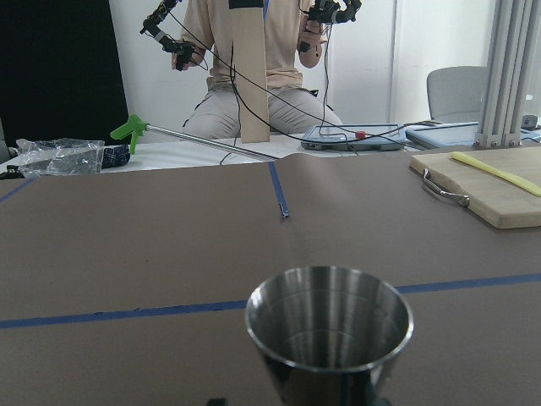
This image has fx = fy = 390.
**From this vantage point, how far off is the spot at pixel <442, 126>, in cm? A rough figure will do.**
120 centimeters.

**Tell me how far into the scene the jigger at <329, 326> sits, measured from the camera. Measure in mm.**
138 millimeters.

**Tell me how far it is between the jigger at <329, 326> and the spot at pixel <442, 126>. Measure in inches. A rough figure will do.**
48 inches.

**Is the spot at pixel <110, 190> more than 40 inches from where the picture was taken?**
No.

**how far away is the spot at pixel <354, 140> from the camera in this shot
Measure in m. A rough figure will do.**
1.09 meters.

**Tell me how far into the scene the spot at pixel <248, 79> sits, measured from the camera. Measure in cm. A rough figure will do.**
113 centimeters.

